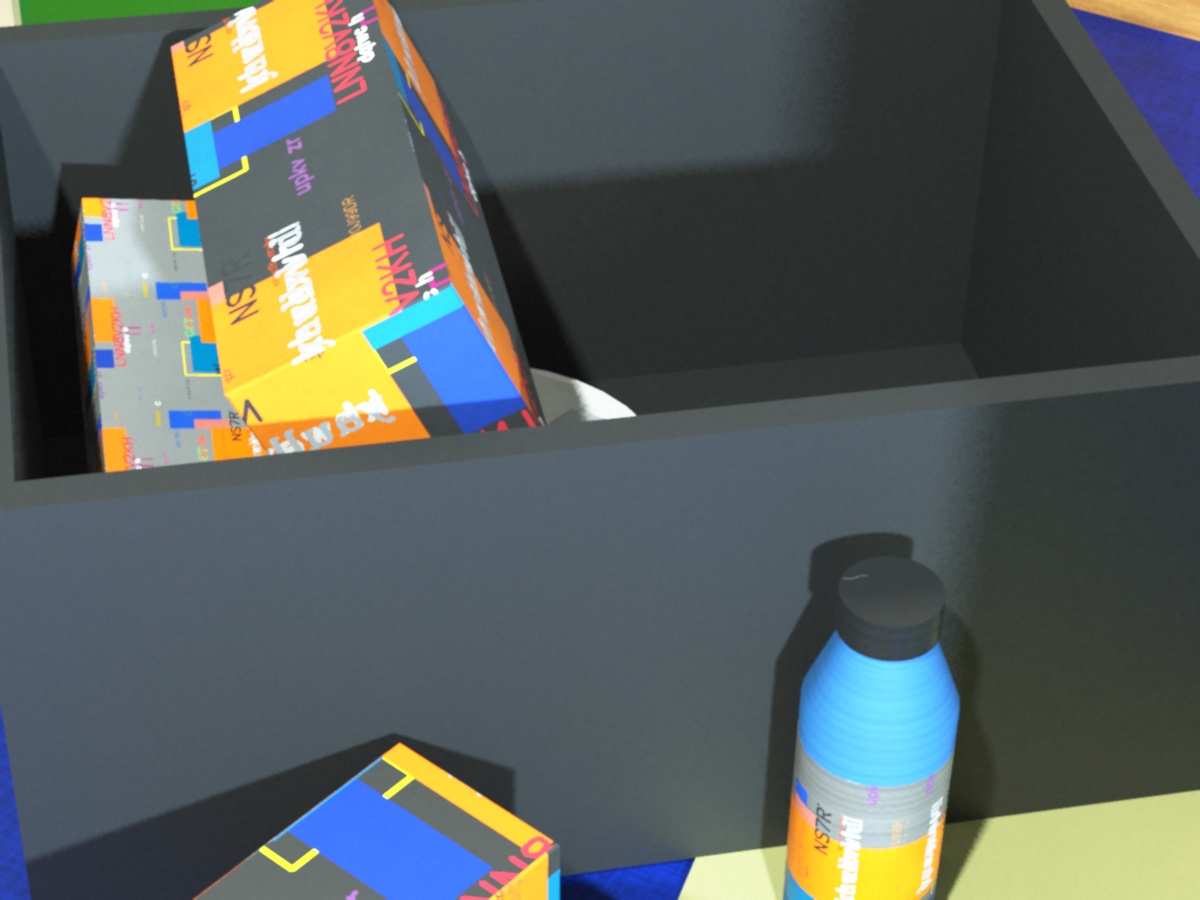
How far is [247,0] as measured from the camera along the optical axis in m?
2.56

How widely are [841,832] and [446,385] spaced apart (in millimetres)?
173

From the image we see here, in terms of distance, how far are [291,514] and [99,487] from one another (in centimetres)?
5.2

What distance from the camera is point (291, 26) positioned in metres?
0.91

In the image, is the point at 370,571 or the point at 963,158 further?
the point at 963,158

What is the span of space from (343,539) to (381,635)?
3.8cm

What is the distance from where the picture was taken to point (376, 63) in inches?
34.14

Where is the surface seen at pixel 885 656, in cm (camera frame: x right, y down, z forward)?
(7.9, 5.7, 77.3)

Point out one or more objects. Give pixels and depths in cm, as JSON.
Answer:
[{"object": "box", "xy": [343, 234], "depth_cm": 80.8}]

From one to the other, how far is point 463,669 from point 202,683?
0.07 m

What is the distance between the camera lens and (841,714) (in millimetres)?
786

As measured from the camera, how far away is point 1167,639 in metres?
0.86

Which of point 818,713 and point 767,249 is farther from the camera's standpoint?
point 767,249

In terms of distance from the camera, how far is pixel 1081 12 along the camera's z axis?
51.78 inches

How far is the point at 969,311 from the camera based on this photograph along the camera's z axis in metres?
1.08

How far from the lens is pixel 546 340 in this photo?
1054 mm

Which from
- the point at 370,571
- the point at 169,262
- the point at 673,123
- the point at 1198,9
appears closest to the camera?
the point at 370,571

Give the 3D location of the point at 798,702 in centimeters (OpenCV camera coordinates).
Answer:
(6.0, 7.7, 84.5)
